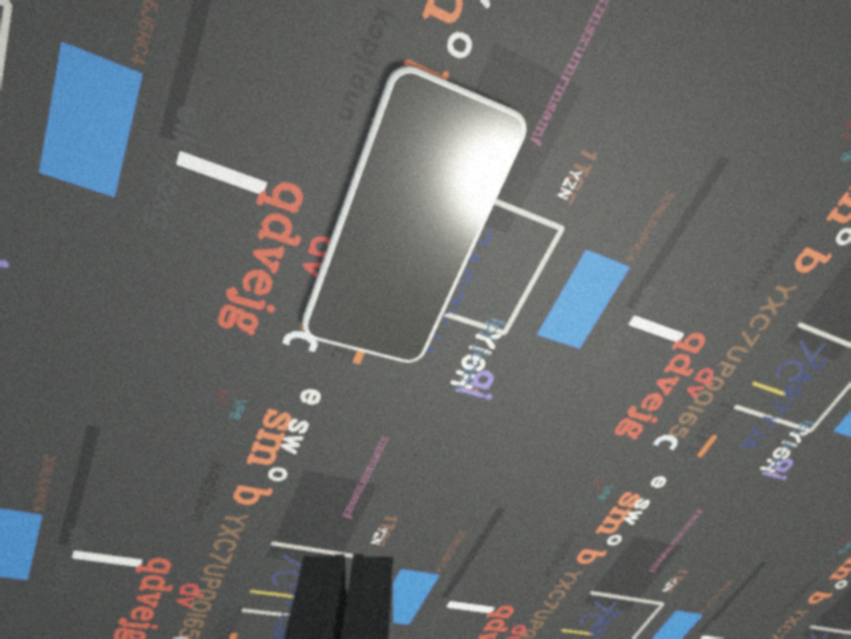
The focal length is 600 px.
Seen from the camera, the phone lies at a depth of 296 mm.
I need to move sideways to line up with the phone, and the move is 6 mm to the right.
To be in line with the spot at <216, 7>, the fingertips should slide 74 mm to the left.
Counting only the direction the gripper points, the spot at <216, 7> is ahead of the jaw tips by 212 mm.
The spot at <396, 531> sits 341 mm from the gripper's fingertips.
